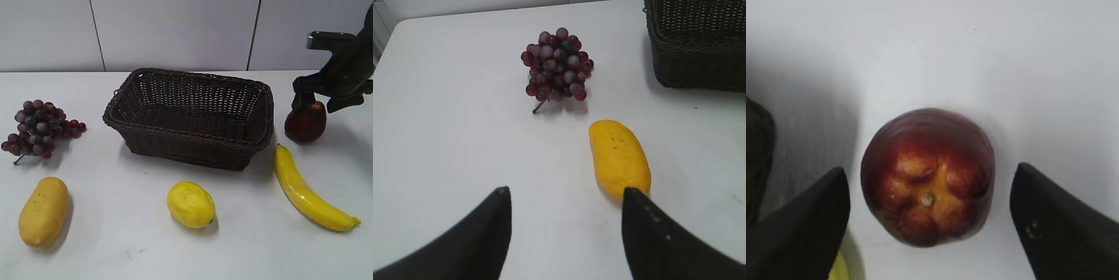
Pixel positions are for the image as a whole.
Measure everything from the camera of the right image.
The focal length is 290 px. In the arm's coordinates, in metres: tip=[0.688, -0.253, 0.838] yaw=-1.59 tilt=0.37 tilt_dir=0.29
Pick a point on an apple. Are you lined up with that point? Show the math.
Apple: pixel (928, 175)
Where the gripper would land: (930, 189)
Error right in the picture: about 0.001 m
Error up in the picture: about 0.009 m
Picture right, in the arm's axes = (cos(yaw), sin(yaw)) = (cos(-1.59), sin(-1.59)) = (-0.019, -1.000)
Picture up, in the arm's axes = (-sin(yaw), cos(yaw)) = (1.000, -0.019)
Move = error right * picture right + error up * picture up = 0.001 * (-0.019, -1.000) + 0.009 * (1.000, -0.019) = (0.009, -0.001) m
New position = tip + move = (0.688, -0.253) + (0.009, -0.001) = (0.697, -0.254) m
Distance to move = sqrt(0.009^2 + (-0.001)^2) = 0.009 m
Lined up (within 0.02 m)? 0.009 < 0.02, so yes
